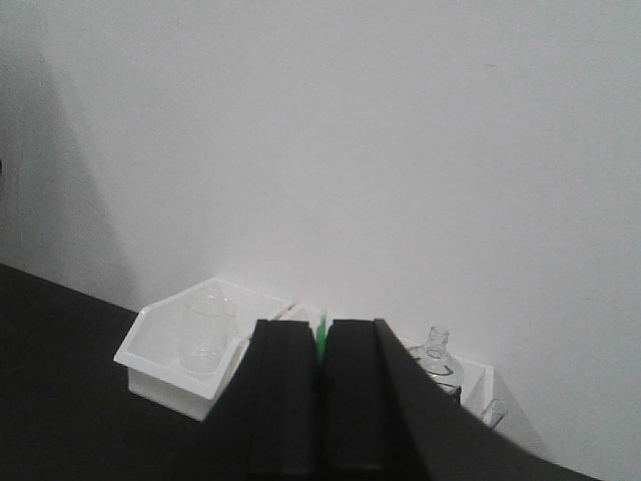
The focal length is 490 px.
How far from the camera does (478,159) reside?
0.696 m

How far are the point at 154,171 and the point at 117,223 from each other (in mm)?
130

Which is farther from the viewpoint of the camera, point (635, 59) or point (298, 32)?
point (298, 32)

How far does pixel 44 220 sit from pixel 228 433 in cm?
103.6

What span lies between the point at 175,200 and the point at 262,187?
0.560 feet

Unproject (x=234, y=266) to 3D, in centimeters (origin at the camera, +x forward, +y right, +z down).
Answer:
(84.7, -14.5, 7.0)

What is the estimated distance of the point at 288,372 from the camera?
98 mm

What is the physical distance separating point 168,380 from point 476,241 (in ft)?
1.495

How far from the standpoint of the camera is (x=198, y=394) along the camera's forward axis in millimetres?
612

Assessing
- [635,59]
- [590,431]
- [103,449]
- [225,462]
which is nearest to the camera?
[225,462]

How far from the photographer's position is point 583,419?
27.17 inches

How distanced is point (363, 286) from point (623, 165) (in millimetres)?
388

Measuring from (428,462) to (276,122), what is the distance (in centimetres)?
75.1

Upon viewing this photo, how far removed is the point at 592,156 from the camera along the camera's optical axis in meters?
0.649

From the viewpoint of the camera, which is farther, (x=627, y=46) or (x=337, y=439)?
(x=627, y=46)

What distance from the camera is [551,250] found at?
67.8 centimetres

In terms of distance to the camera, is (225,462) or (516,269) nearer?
(225,462)

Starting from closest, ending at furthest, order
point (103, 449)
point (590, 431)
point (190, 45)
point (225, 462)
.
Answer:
point (225, 462) → point (103, 449) → point (590, 431) → point (190, 45)

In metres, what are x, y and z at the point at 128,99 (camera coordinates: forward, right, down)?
(0.874, -0.334, -0.220)

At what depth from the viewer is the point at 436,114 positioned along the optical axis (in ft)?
2.317

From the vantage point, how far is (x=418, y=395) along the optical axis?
0.283 ft

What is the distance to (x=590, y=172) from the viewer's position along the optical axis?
0.652m

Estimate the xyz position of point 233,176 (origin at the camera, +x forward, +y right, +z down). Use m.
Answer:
(0.825, -0.143, -0.080)
